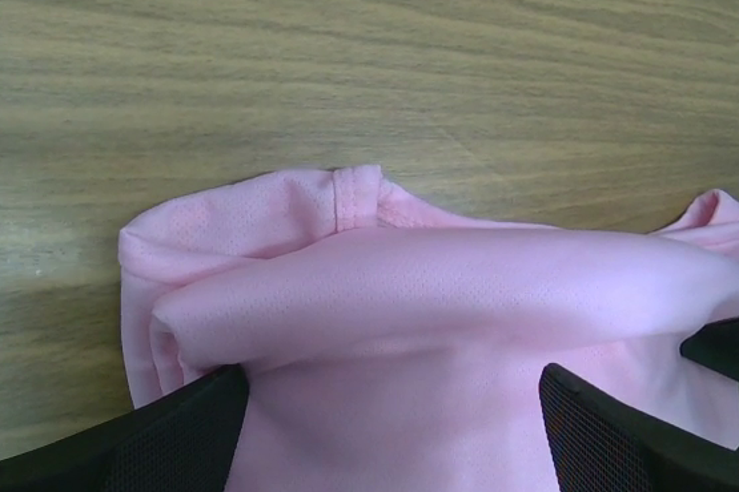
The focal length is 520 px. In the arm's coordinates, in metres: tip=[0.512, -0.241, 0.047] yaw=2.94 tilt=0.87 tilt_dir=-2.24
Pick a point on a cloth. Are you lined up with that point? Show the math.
Cloth: at (394, 325)
Going straight down, the gripper lands at: (376, 370)
Error right in the picture ≈ 0.000 m
Error up in the picture ≈ 0.015 m
Picture right, in the arm's axes = (cos(yaw), sin(yaw)) = (cos(2.94), sin(2.94)) = (-0.980, 0.200)
Picture up, in the arm's axes = (-sin(yaw), cos(yaw)) = (-0.200, -0.980)
Move = error right * picture right + error up * picture up = 0.000 * (-0.980, 0.200) + 0.015 * (-0.200, -0.980) = (-0.003, -0.015) m
New position = tip + move = (0.512, -0.241) + (-0.003, -0.015) = (0.509, -0.256) m
Distance to move = sqrt((-0.003)^2 + (-0.015)^2) = 0.015 m
Lined up (within 0.02 m)? 0.015 < 0.02, so yes
